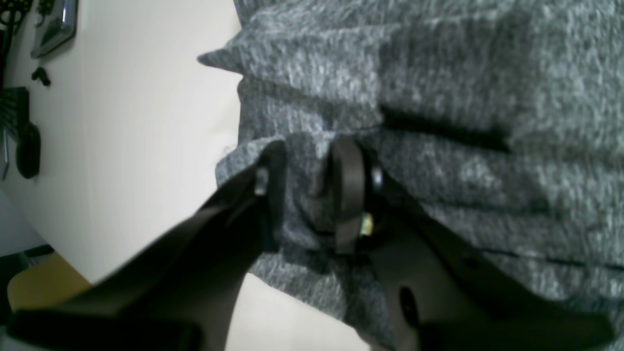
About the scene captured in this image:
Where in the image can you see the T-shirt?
(488, 72)

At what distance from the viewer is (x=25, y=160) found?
0.470m

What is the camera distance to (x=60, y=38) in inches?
12.88

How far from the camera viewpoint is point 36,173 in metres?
0.501

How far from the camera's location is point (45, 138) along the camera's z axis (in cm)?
45.4

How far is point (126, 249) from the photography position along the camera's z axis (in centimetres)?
27.6
